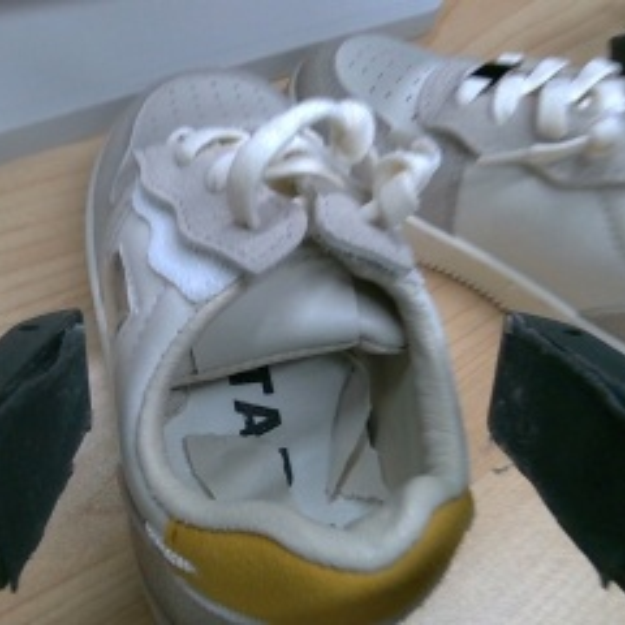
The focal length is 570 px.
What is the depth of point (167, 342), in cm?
9.6
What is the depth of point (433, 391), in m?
0.099
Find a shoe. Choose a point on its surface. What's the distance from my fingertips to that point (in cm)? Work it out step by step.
Where the fingertips would meet: pixel (288, 345), depth ≈ 11.2 cm
Shoe: pixel (602, 214), depth ≈ 14.5 cm
Forward = object depth - fingertip depth = 14.5 - 11.2 = 3.3 cm
Right of the fingertips ≈ 8.5 cm
Down from the fingertips ≈ -3.2 cm
Total distance = √(forward² + right² + down²) = √(3.3² + 8.5² + (-3.2)²) = 9.7 cm
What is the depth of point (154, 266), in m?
0.105
